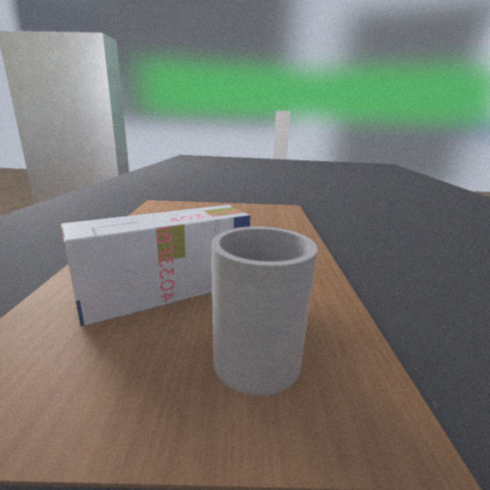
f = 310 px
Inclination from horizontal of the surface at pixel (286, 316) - 89 degrees
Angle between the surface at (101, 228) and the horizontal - 0 degrees
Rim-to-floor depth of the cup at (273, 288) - 69 mm
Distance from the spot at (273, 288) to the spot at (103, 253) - 116 mm
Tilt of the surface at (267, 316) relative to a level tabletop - 89 degrees
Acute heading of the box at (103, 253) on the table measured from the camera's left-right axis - 31 degrees
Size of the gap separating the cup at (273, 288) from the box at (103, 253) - 54 mm
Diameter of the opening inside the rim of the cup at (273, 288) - 44 mm
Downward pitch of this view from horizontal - 21 degrees
